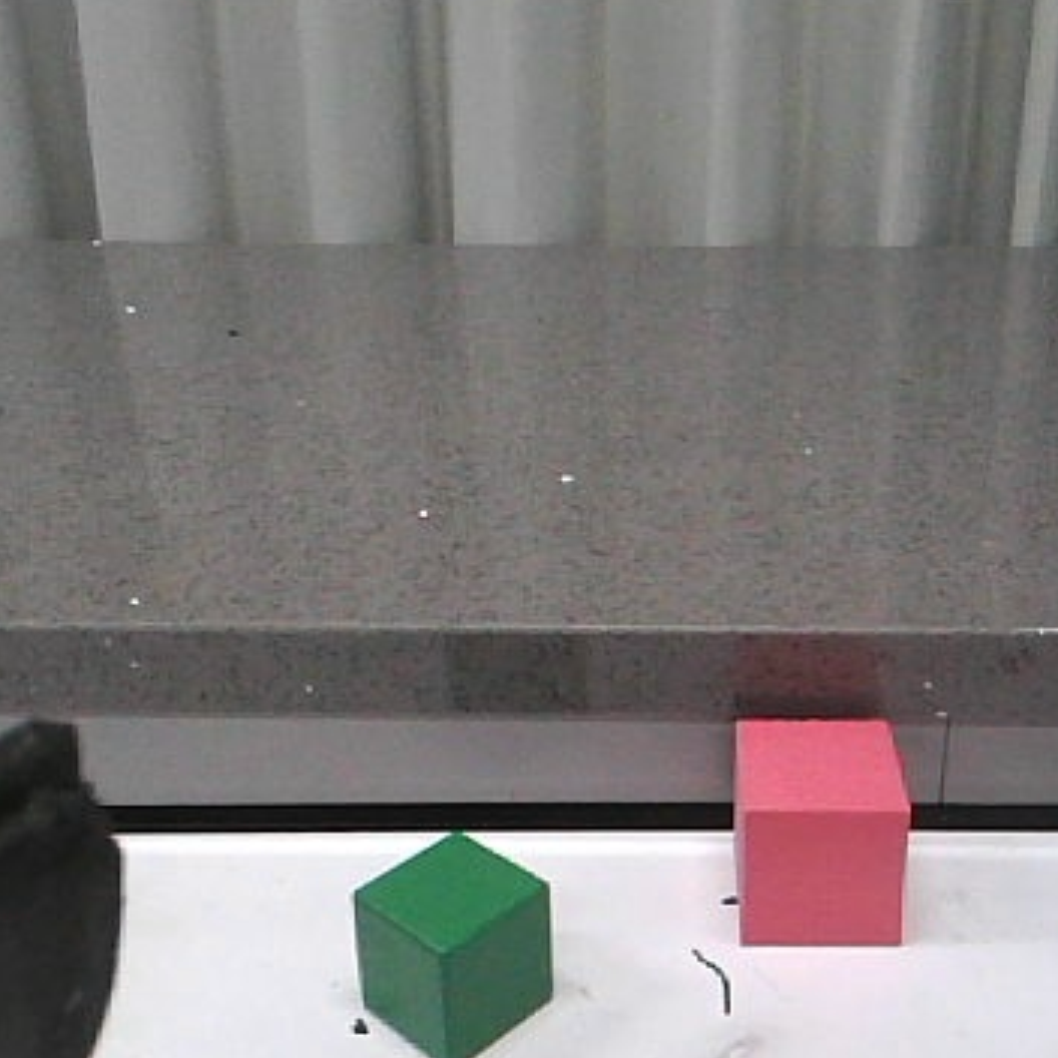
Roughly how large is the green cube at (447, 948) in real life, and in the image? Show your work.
Physical span ≈ 7.4 cm
Edges: (367, 1007), (540, 882)
Apparent span = √((540 - 367)² + (1007 - 882)²) = 213 px
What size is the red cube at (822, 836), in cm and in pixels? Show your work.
Physical span ≈ 7.9 cm
Edges: (822, 722), (822, 942)
Apparent span = 942 - 722 = 220 px
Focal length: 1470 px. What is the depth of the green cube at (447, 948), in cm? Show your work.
Distance = focal length × physical span / apparent span = 1470 × 7.4 / 213 = 51.1 cm
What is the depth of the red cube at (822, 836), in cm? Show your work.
Distance = focal length × physical span / apparent span = 1470 × 7.9 / 220 = 52.8 cm
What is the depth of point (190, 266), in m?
1.074
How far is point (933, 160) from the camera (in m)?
1.099
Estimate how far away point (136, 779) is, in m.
0.601
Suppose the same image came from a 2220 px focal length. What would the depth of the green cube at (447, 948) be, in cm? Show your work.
Distance = focal length × physical span / apparent span = 2220 × 7.4 / 213 = 77.1 cm
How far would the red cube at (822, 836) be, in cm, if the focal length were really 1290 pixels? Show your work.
Distance = focal length × physical span / apparent span = 1290 × 7.9 / 220 = 46.3 cm
